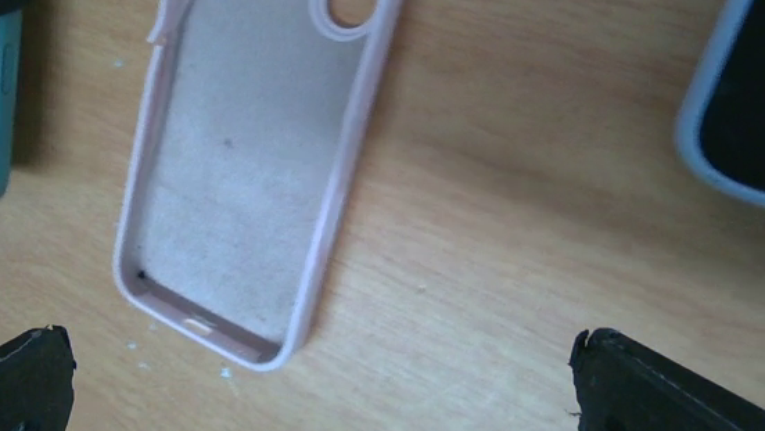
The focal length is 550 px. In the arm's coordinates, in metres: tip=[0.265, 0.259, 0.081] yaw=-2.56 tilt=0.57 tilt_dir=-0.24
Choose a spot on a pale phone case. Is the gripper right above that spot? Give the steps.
Pale phone case: at (261, 86)
Where the gripper would land: (419, 271)
Error right in the picture ≈ -0.052 m
Error up in the picture ≈ 0.056 m
Picture right, in the arm's axes = (cos(yaw), sin(yaw)) = (cos(-2.56), sin(-2.56)) = (-0.836, -0.549)
Picture up, in the arm's axes = (-sin(yaw), cos(yaw)) = (0.549, -0.836)
Move = error right · picture right + error up · picture up = -0.052 · (-0.836, -0.549) + 0.056 · (0.549, -0.836) = (0.074, -0.018) m
Target = tip + move = (0.265, 0.259) + (0.074, -0.018) = (0.339, 0.241) m
Length of the move = √(0.074² + (-0.018)²) = 0.076 m
Lined up (within 0.02 m)? 0.076 ≥ 0.02, so no
